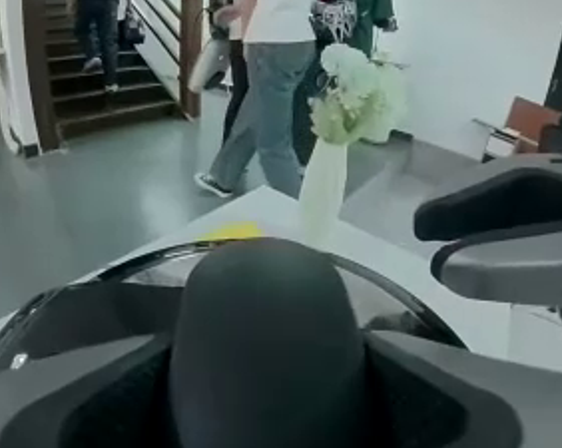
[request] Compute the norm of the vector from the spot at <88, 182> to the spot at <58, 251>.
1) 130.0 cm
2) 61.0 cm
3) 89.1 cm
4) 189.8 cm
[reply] 2)
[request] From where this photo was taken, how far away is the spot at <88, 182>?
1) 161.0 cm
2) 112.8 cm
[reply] 1)
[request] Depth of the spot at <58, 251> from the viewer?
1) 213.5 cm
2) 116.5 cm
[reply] 2)
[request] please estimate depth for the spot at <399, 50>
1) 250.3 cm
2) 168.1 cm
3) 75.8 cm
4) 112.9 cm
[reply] 1)
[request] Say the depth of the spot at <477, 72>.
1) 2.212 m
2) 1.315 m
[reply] 1)
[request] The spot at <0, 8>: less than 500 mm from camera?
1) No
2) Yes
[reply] 1)
